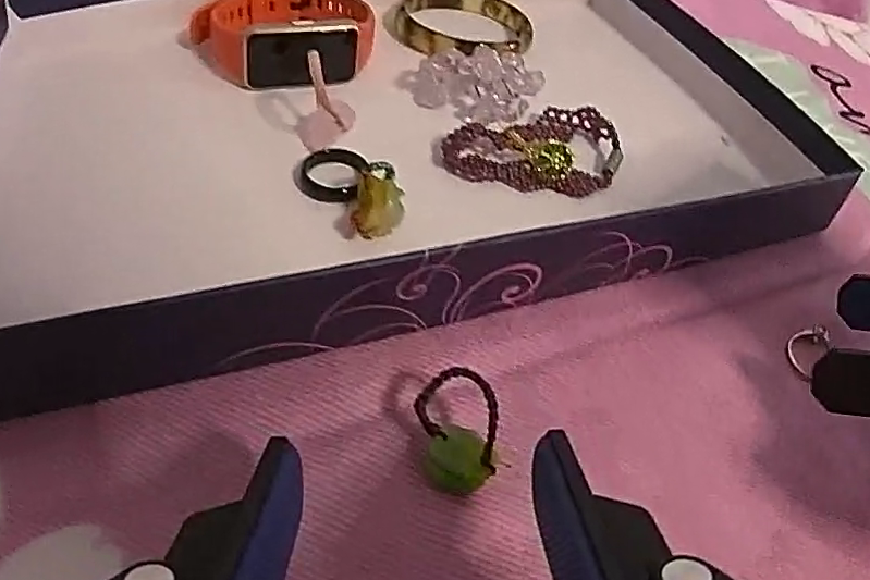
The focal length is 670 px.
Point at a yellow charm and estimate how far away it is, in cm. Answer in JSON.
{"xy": [375, 216], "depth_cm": 18.4}
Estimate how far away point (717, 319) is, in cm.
18.9
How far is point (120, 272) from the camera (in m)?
0.17
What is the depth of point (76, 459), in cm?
13.3
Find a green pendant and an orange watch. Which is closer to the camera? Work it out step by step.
Green pendant: at (460, 466), depth ≈ 13.9 cm
Orange watch: at (259, 39), depth ≈ 22.0 cm
Comparison: 13.9 < 22.0
Answer: green pendant
